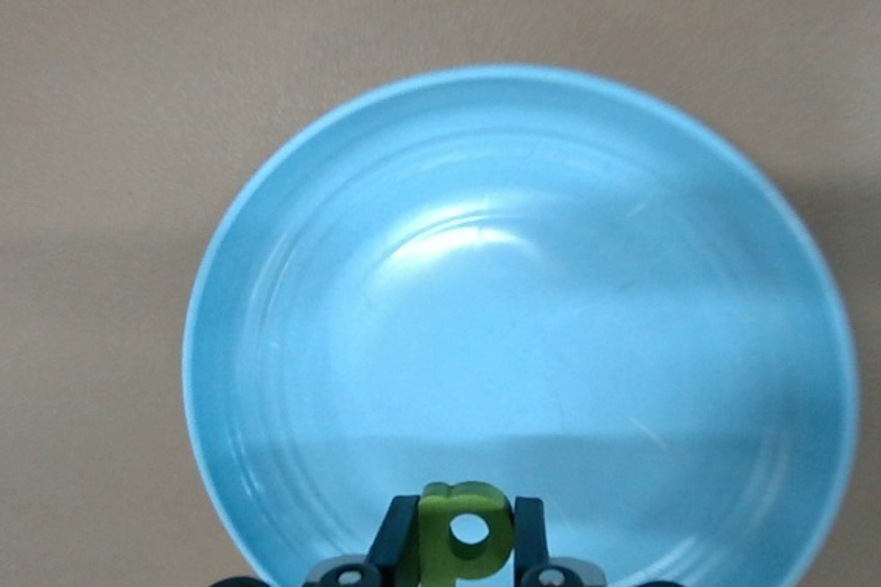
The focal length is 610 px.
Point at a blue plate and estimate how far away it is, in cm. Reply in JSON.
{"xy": [514, 277], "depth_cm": 19.0}
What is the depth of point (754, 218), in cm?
16.0
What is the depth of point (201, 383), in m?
0.190
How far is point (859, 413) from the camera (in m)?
0.188
